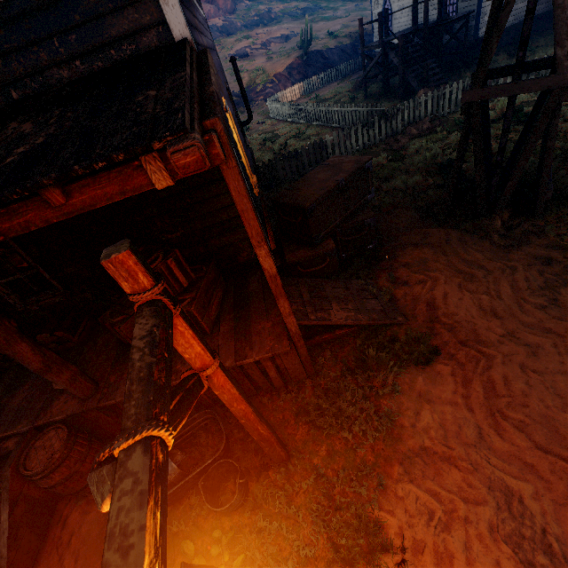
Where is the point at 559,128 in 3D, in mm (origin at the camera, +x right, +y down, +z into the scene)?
(7762, -4387, 8000)

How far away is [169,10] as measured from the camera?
3006mm

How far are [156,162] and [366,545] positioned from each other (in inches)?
159

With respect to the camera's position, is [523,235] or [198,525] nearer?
[198,525]

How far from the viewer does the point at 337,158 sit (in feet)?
20.3

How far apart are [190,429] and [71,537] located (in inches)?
74.9

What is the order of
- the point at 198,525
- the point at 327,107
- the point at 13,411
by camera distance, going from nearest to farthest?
the point at 198,525 → the point at 13,411 → the point at 327,107

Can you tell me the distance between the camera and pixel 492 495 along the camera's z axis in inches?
115

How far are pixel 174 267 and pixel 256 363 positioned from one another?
1778 mm

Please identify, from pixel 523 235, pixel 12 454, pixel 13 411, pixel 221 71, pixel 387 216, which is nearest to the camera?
pixel 12 454

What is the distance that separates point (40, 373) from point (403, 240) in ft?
21.2

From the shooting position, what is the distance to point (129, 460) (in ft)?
3.27

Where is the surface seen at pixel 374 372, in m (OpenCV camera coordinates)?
(1.28, 1.25, 4.02)

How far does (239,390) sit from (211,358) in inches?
23.5

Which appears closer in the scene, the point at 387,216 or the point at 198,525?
the point at 198,525

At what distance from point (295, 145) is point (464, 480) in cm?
1346

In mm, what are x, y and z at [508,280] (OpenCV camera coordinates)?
(3732, -66, 4711)

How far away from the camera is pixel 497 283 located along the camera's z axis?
15.4 feet

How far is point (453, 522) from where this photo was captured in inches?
112

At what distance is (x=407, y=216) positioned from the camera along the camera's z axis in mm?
6965

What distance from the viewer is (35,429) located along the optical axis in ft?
14.0

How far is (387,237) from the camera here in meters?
6.55

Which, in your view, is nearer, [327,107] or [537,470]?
[537,470]
